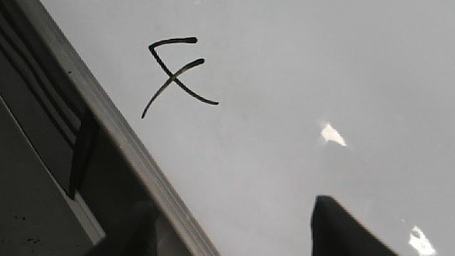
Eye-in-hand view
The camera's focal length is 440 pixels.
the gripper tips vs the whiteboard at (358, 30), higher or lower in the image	lower
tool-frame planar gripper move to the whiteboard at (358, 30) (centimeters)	right by 9; up by 1
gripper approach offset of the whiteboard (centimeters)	22
